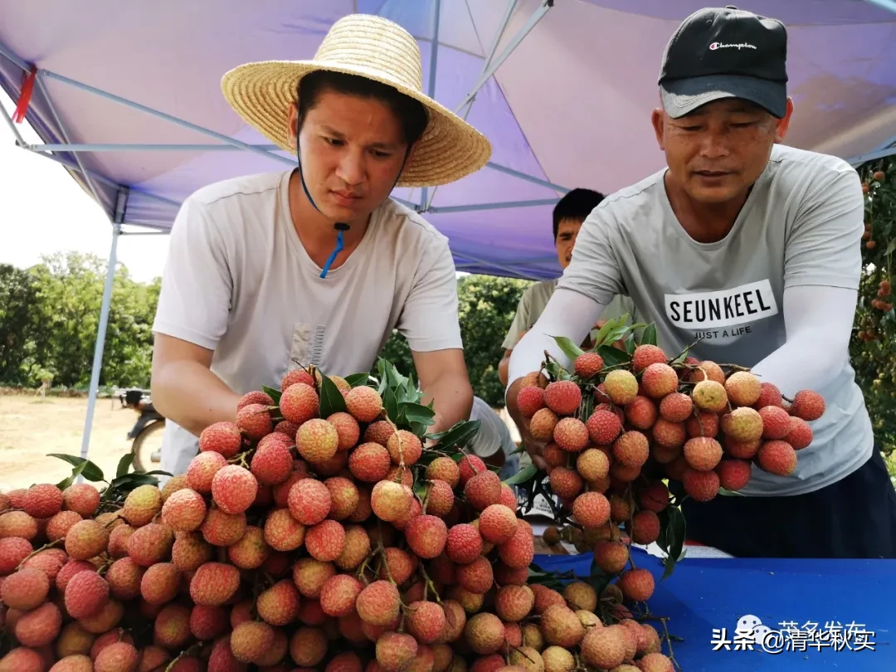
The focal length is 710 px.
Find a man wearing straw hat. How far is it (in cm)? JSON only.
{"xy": [317, 240], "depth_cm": 110.7}
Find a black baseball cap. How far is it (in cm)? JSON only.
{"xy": [725, 60], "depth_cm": 90.3}
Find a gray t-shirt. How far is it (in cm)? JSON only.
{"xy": [741, 284], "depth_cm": 103.2}
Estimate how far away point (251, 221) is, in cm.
107.8
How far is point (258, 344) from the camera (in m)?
1.10
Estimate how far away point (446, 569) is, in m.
0.65
